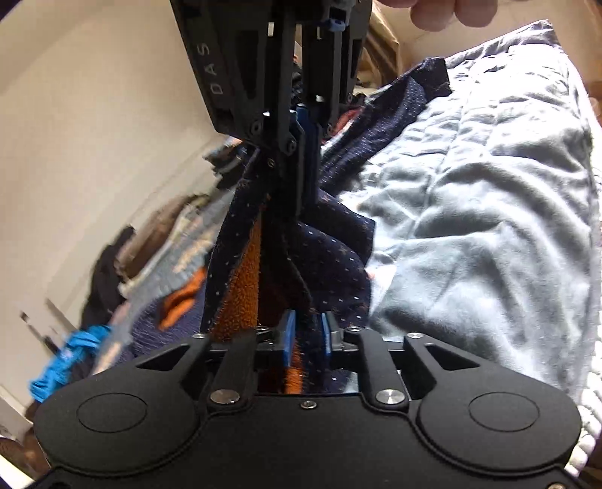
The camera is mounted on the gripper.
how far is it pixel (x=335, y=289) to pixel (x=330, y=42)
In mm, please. 128
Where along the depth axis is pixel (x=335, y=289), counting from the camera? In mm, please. 157
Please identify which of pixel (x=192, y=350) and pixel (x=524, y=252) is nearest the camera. pixel (x=192, y=350)
